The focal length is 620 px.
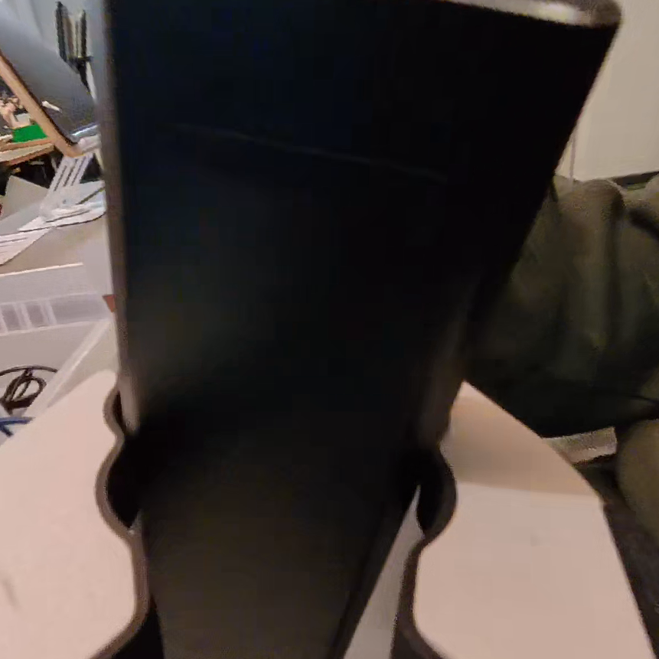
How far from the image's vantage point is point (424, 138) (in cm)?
7.1

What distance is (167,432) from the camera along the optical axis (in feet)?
0.318

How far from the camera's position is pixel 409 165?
73 millimetres

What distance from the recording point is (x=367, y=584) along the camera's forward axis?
0.113 meters

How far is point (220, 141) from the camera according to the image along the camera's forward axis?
73mm

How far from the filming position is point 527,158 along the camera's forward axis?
7.2cm

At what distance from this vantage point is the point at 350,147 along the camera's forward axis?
0.072m
